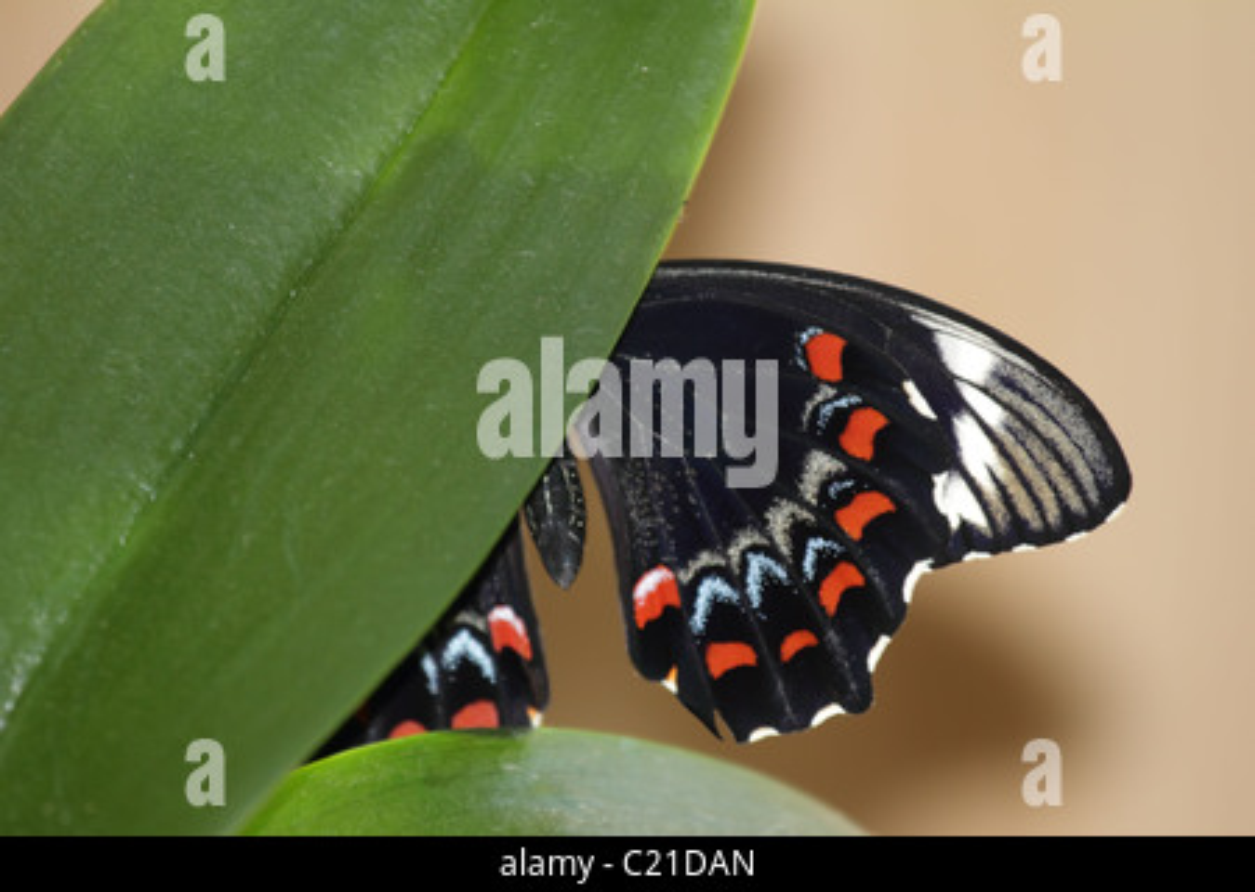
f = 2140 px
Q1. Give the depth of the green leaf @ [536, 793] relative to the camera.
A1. 7.8 inches.

